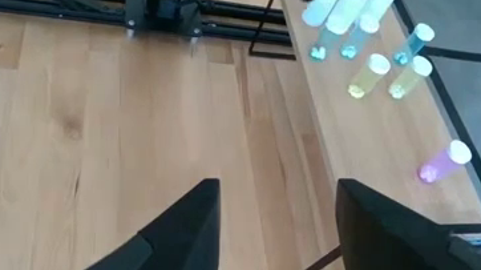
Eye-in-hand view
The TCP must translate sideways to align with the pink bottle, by 9 in to the right.
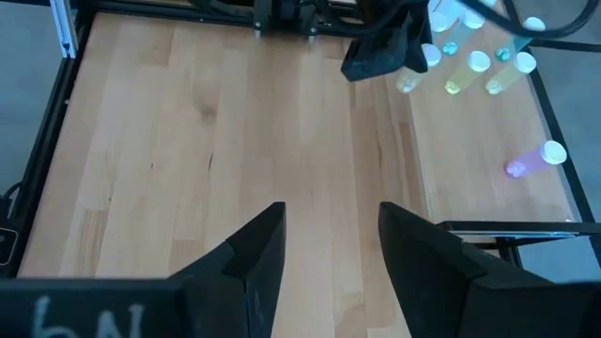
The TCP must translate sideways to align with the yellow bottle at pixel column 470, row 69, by 8 in to the right.
